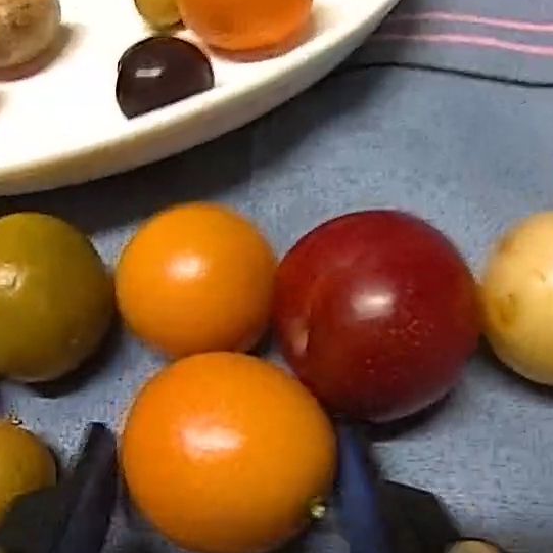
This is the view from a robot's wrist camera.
Looking at the picture, would you say the red plum is left or right of the small orange at (226, 454)?
Right.
Toward which side of the frame must the white oval plate at (71, 153) be moved to get to the small orange at (226, 454)? Say left or right.
Right.
Is the red plum less wide than 21 millimetres?
No.
Versus the white oval plate at (71, 153), is the small orange at (226, 454) closer or farther in camera depth?
Closer.
In this photo, which way must the white oval plate at (71, 153) travel vertically to reach the red plum: up or down?
Down.
To drag the small orange at (226, 454) across to the red plum, does it go up or down in the image?
Up.
